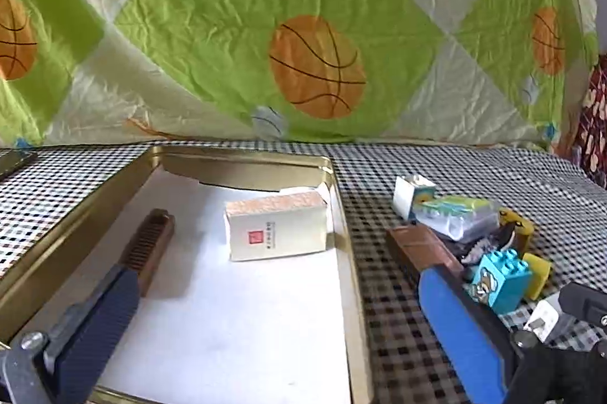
what is distance of the comb at <147, 245> to the camera
Round it.
Answer: 24 cm.
In this image, is the cardboard box at <280, 225> narrower than 10 cm? Return a boolean.
Answer: True
Please estimate the real-world length of the cardboard box at <280, 225>, taking its longest visible dimension. Round it.
Answer: 8 cm.
